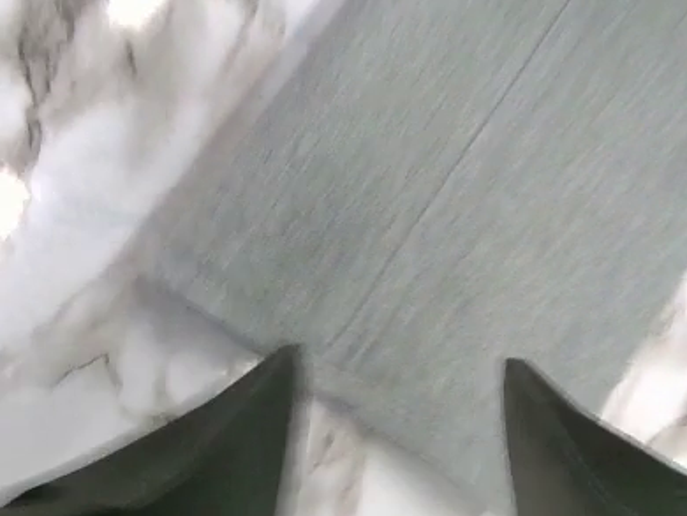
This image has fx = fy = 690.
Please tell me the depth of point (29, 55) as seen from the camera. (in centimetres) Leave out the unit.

19.2

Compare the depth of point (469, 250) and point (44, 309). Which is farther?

point (469, 250)

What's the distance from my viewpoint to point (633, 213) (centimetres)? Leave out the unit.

26.3

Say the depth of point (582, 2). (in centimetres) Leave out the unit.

24.3

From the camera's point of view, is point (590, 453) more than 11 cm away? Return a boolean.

False

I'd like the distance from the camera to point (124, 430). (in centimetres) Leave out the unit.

21.0

